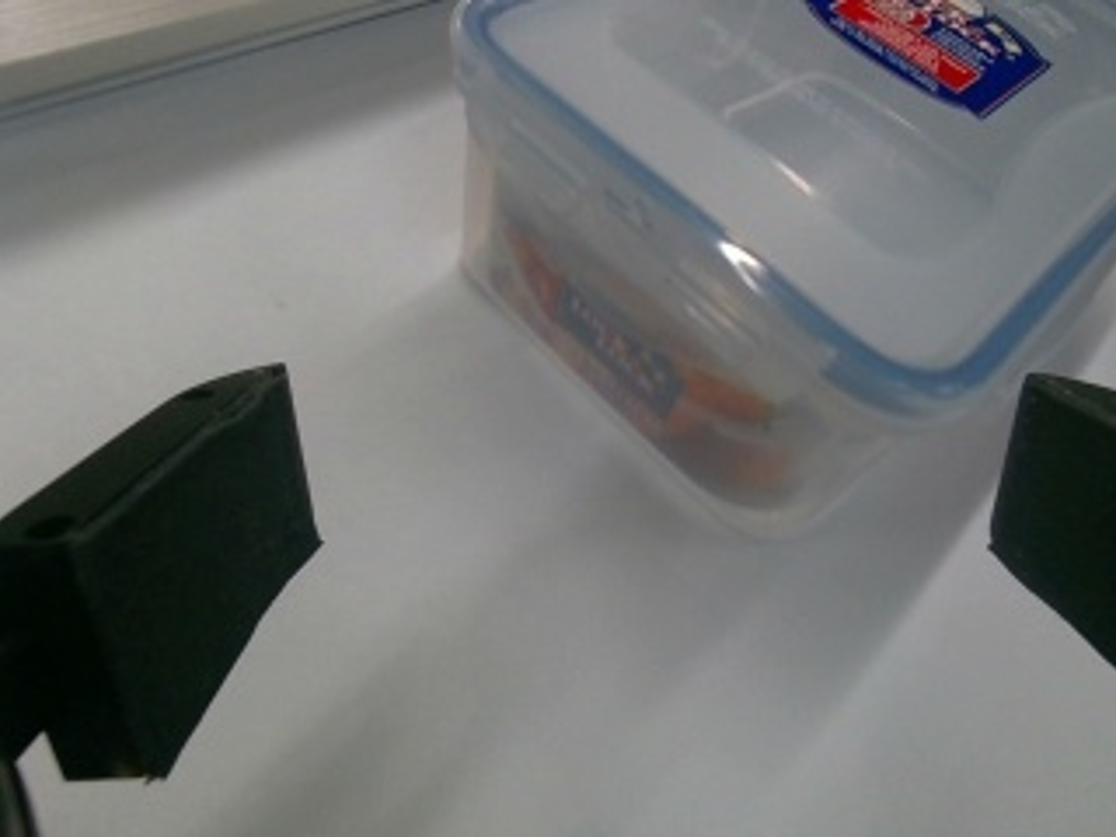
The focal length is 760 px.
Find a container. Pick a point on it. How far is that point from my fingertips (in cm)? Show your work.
Where the fingertips would meet: pixel (667, 432), depth ≈ 11.2 cm
Container: pixel (814, 197), depth ≈ 13.7 cm
Ahead = object depth - fingertip depth = 13.7 - 11.2 = 2.5 cm
Right of the fingertips ≈ 2.9 cm
Down from the fingertips ≈ -4.2 cm
Distance = √(ahead² + right² + down²) = √(2.5² + 2.9² + (-4.2)²) = 5.7 cm
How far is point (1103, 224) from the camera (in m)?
0.152
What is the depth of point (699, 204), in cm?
13.0
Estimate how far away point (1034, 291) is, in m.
0.137
